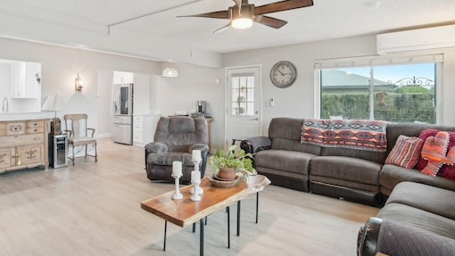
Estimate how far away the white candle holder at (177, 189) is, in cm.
237.1
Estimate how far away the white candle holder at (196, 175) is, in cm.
254.3
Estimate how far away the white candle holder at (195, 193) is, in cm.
240.3
